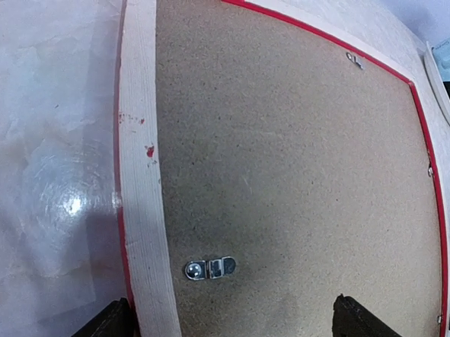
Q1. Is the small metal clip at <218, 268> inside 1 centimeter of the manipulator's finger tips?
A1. nope

